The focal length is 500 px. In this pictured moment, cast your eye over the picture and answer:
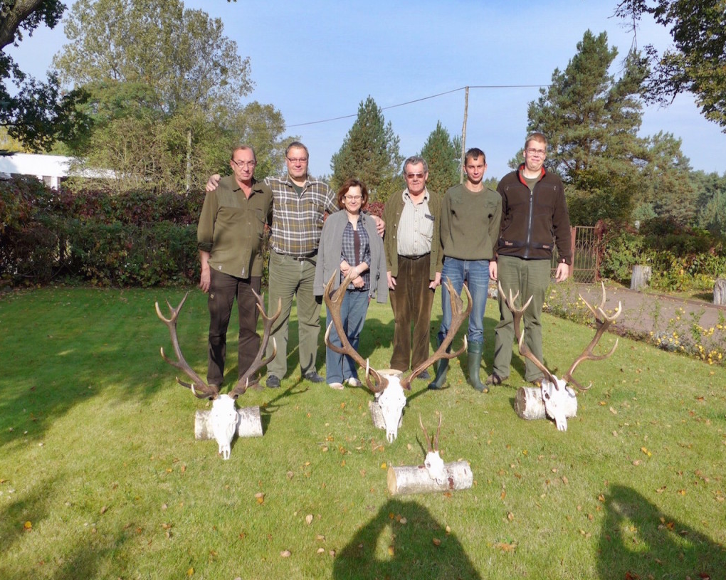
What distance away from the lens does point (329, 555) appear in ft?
10.4

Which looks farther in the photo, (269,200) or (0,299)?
(0,299)

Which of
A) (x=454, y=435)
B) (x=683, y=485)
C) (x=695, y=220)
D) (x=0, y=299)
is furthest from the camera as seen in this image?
(x=695, y=220)

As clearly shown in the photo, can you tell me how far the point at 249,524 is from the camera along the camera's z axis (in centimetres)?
344

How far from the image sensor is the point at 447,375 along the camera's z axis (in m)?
6.42

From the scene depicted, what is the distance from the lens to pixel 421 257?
570 centimetres

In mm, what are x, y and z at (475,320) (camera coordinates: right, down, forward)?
(1293, 351, 5765)

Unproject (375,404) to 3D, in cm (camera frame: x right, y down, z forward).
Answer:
(12, 111, 489)

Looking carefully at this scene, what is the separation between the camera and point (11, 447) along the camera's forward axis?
4315 millimetres

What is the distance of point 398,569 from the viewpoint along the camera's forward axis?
3070 mm

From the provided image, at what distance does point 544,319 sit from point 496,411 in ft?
18.8

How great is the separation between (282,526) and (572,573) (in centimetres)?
188

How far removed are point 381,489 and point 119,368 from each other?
420 cm

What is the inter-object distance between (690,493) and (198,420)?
412 centimetres

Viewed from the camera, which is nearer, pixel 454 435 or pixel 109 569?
pixel 109 569

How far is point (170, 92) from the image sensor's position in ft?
117

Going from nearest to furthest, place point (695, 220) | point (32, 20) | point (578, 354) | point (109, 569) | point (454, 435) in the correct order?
1. point (109, 569)
2. point (454, 435)
3. point (578, 354)
4. point (32, 20)
5. point (695, 220)

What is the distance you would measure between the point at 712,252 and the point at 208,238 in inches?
636

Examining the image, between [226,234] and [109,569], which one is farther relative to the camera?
[226,234]

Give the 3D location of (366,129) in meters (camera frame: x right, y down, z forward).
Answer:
(0.32, -13.11, 41.17)

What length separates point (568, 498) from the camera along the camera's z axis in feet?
12.6

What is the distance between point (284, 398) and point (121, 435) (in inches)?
65.3

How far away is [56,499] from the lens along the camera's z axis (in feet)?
11.9
